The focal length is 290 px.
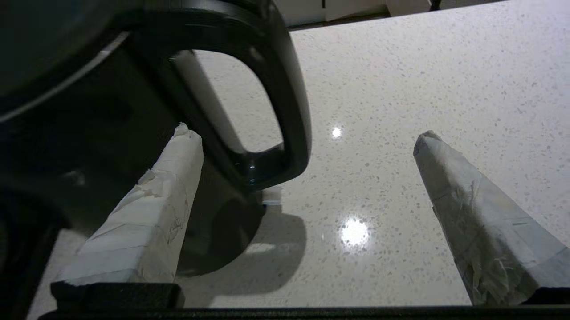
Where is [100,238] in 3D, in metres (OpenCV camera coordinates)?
(-0.048, 0.019, 0.074)

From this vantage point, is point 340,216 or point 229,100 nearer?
point 340,216

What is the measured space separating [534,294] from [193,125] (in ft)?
0.473

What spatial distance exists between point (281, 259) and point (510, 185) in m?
0.220

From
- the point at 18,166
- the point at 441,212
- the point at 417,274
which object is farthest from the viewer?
the point at 417,274

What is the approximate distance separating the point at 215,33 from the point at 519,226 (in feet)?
0.389

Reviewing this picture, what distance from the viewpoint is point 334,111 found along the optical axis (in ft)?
1.119

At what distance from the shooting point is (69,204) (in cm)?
14.0

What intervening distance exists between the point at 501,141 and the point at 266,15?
0.927 ft

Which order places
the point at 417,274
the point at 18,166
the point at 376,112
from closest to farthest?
the point at 18,166
the point at 417,274
the point at 376,112

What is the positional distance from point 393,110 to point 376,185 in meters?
0.098

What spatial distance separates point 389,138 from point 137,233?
28.2 cm

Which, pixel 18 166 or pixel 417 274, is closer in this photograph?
pixel 18 166

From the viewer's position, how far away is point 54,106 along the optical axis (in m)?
0.111

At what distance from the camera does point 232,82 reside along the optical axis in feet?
1.303

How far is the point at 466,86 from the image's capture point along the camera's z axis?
32.9 centimetres

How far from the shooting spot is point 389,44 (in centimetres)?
38.7

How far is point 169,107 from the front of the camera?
0.141 m

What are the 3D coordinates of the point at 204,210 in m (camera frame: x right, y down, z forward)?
(-0.058, 0.033, 0.201)

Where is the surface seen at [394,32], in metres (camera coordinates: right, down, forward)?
(0.148, -0.181, 0.399)

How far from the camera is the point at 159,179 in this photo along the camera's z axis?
92mm

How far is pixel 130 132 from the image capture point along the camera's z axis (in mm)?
134
